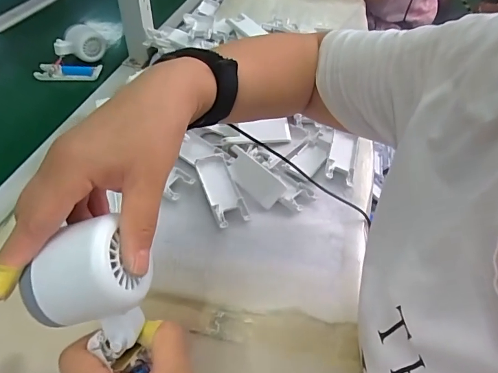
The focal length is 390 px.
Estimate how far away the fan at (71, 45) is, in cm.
70.4
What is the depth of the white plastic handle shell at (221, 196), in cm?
49.4
